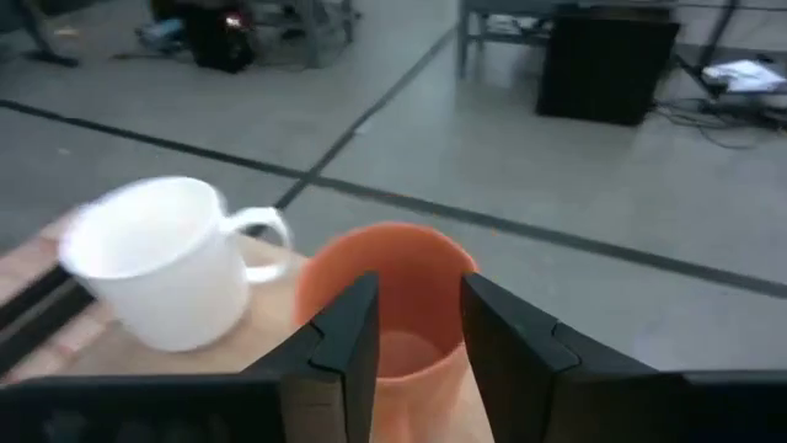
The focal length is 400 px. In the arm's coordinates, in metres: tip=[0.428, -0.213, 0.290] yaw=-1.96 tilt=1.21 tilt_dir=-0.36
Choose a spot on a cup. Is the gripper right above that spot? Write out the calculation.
Cup: pixel (416, 259)
Going straight down, the gripper lands at: (433, 392)
Offset right in the image ≈ -0.003 m
Offset up in the image ≈ 0.071 m
Image right, in the arm's axes = (cos(yaw), sin(yaw)) = (cos(-1.96), sin(-1.96)) = (-0.379, -0.925)
Image up, in the arm's axes = (-sin(yaw), cos(yaw)) = (0.925, -0.379)
Move = offset right × image right + offset up × image up = -0.003 × (-0.379, -0.925) + 0.071 × (0.925, -0.379) = (0.067, -0.024) m
Goal = tip + move = (0.428, -0.213) + (0.067, -0.024) = (0.495, -0.237) m
Length of the move = √(0.067² + (-0.024)²) = 0.071 m
Lined up (within 0.02 m)? 0.071 ≥ 0.02, so no
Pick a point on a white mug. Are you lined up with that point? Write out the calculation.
White mug: pixel (149, 247)
Going straight down, the gripper lands at: (433, 392)
Offset right in the image ≈ -0.157 m
Offset up in the image ≈ 0.092 m
Image right, in the arm's axes = (cos(yaw), sin(yaw)) = (cos(-1.96), sin(-1.96)) = (-0.379, -0.925)
Image up, in the arm's axes = (-sin(yaw), cos(yaw)) = (0.925, -0.379)
Move = offset right × image right + offset up × image up = -0.157 × (-0.379, -0.925) + 0.092 × (0.925, -0.379) = (0.145, 0.110) m
Goal = tip + move = (0.428, -0.213) + (0.145, 0.110) = (0.573, -0.103) m
Length of the move = √(0.145² + 0.110²) = 0.182 m
Lined up (within 0.02 m)? 0.182 ≥ 0.02, so no
